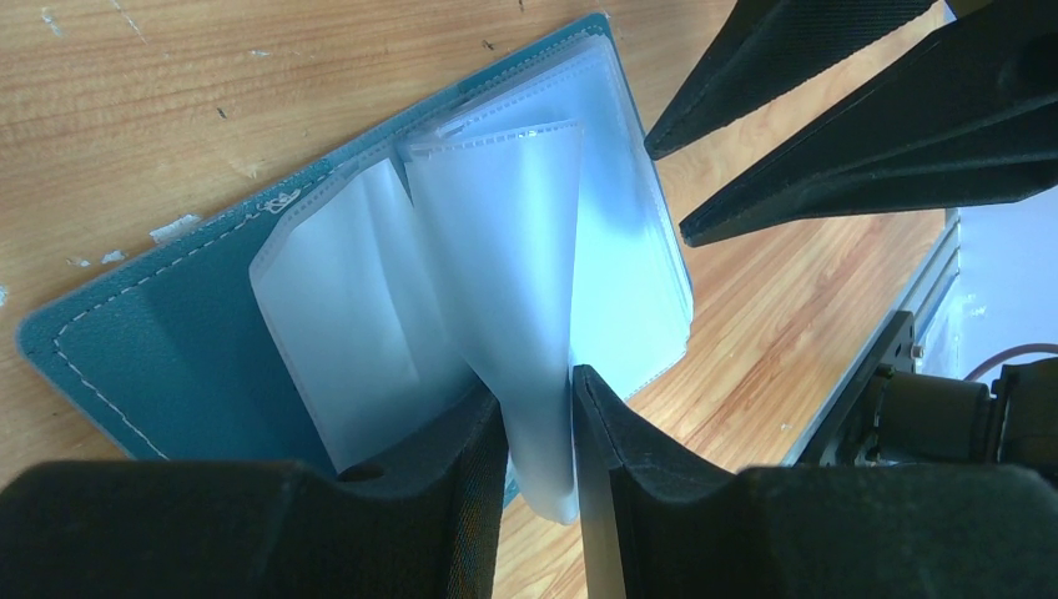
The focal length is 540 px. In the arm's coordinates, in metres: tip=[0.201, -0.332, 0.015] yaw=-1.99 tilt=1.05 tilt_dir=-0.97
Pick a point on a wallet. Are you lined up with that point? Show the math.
Wallet: pixel (457, 258)
Where the gripper would land if lowered straight down: (527, 370)
Offset right in the picture ≈ -0.035 m
Offset up in the picture ≈ 0.029 m
Picture right, in the arm's axes = (cos(yaw), sin(yaw)) = (cos(-1.99), sin(-1.99)) = (-0.407, -0.913)
Picture up, in the arm's axes = (-sin(yaw), cos(yaw)) = (0.913, -0.407)
Move = offset right * picture right + offset up * picture up = -0.035 * (-0.407, -0.913) + 0.029 * (0.913, -0.407) = (0.041, 0.020) m
New position = tip + move = (0.201, -0.332) + (0.041, 0.020) = (0.242, -0.312) m
Length of the move = sqrt(0.041^2 + 0.020^2) = 0.046 m
Lined up (within 0.02 m)? 0.046 >= 0.02, so no
